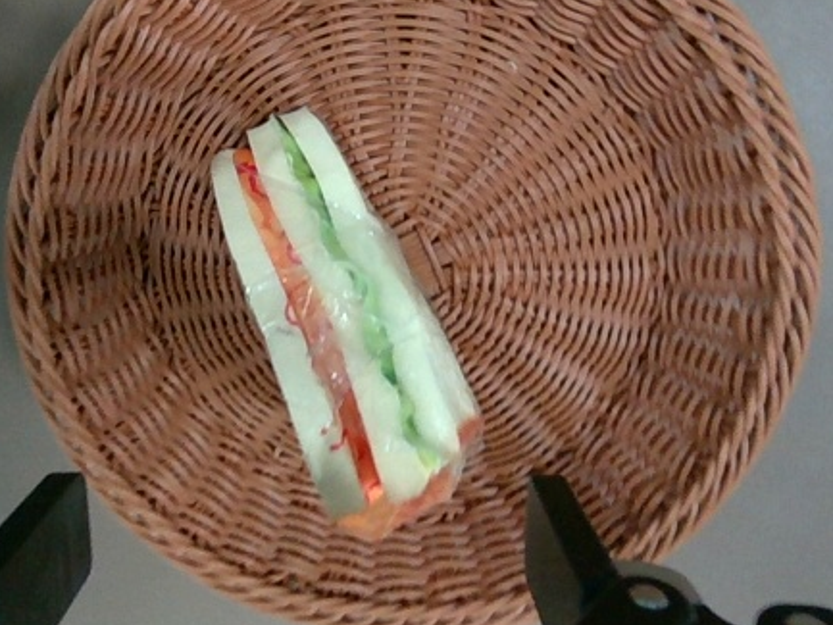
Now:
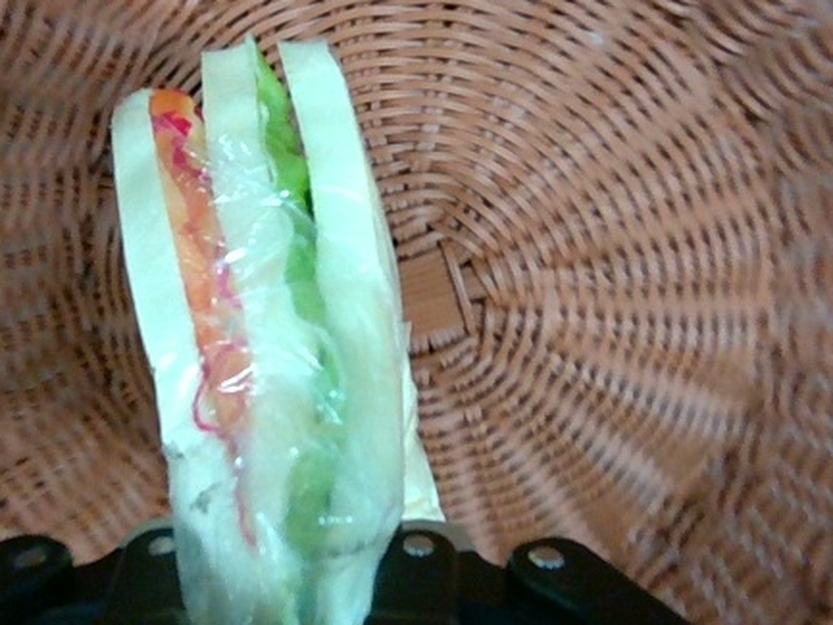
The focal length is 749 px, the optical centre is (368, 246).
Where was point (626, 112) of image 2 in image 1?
[540, 118]
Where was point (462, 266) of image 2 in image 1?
[433, 242]
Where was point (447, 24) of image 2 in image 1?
[404, 65]
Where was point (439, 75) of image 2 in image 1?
[402, 104]
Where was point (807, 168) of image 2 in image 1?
[670, 145]
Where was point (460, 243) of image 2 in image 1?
[429, 225]
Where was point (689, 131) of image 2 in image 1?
[587, 126]
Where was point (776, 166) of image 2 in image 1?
[651, 145]
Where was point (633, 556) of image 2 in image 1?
[581, 442]
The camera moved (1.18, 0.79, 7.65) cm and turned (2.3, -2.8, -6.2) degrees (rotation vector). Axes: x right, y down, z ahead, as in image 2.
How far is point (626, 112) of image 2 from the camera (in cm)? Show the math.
In image 1: (540, 118)
Lens distortion: small
With the camera's turn undone = (540, 118) rotated by (-2.3, 2.8, 6.2) degrees = (589, 169)
Disparity in y = 169 - 112 = 57 px
Pixels from centre = 169 - 246 = -77 px
Depth = (focal length × move down - pixels from centre × move ahead) / disparity = (749 × 0.79 - (-77) × 7.65) / 57 = (591.71 - (-589.05)) / 57 = 1180.76 / 57 = 20.7 cm
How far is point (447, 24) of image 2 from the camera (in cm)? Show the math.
In image 1: (404, 65)
Lens distortion: small
With the camera's turn undone = (404, 65) rotated by (-2.3, 2.8, 6.2) degrees = (458, 103)
Disparity in y = 103 - 24 = 79 px
Pixels from centre = 103 - 246 = -143 px
Depth = (focal length × move down - pixels from centre × move ahead) / disparity = (749 × 0.79 - (-143) × 7.65) / 79 = (591.71 - (-1093.95)) / 79 = 1685.66 / 79 = 21.3 cm
